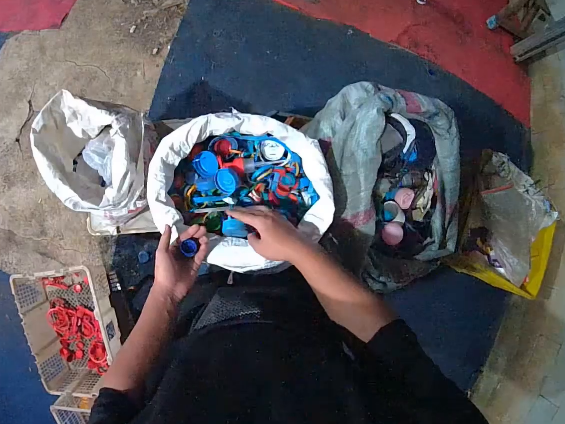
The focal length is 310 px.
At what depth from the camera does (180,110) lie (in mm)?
1343

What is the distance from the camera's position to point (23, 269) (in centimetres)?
121.4

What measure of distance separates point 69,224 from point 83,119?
2.845ft

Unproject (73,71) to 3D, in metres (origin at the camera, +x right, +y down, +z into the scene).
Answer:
(-1.045, -0.749, 1.187)

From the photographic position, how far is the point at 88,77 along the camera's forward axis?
121.1 cm

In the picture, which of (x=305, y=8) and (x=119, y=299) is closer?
(x=119, y=299)

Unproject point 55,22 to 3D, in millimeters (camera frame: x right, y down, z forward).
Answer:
(-1218, -1111, 1123)

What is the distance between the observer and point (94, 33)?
3.871 feet

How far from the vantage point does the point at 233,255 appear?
24.53 inches

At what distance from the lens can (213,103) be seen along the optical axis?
1.379 m

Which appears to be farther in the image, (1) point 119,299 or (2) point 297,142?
(1) point 119,299

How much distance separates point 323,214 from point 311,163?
10.8cm

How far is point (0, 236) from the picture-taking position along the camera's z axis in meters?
1.138

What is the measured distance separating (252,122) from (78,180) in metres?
0.457

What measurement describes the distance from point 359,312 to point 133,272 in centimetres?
123.9

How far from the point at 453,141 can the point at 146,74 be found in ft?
4.360

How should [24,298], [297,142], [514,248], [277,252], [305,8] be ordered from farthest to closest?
[305,8] > [514,248] > [24,298] > [297,142] > [277,252]

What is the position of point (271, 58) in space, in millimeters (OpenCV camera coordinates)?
(-32, -773, 1413)

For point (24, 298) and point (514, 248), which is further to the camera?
point (514, 248)

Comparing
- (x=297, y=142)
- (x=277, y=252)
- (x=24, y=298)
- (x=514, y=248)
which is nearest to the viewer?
(x=277, y=252)

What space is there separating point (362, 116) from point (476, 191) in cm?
60.3

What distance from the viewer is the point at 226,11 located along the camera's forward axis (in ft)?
4.423

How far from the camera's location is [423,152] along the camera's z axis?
33.79 inches
